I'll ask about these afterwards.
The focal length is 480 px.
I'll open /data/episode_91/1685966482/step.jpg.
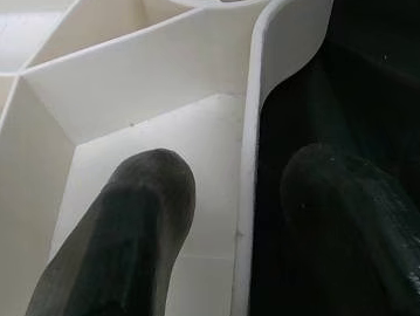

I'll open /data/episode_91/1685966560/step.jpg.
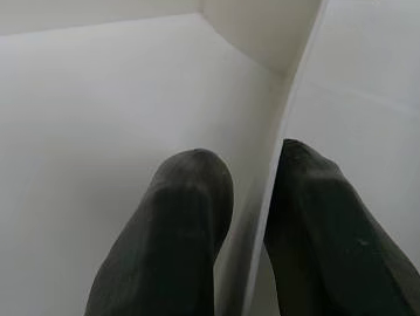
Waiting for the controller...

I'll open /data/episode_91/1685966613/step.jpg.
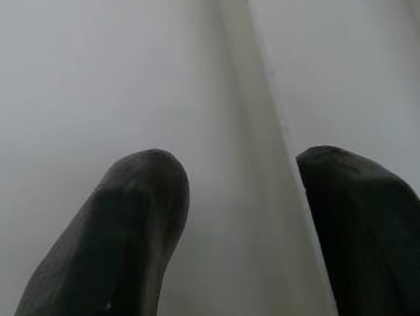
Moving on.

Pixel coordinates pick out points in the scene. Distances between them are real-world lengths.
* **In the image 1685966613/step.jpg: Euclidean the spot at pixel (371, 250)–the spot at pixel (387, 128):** 2.9 inches.
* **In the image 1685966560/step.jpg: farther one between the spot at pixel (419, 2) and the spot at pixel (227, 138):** The spot at pixel (419, 2).
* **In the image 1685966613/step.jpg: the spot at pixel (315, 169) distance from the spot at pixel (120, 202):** 1.4 inches.
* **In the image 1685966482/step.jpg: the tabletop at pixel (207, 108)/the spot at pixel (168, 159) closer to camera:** The spot at pixel (168, 159).
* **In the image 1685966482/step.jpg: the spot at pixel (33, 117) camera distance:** 5.3 inches.
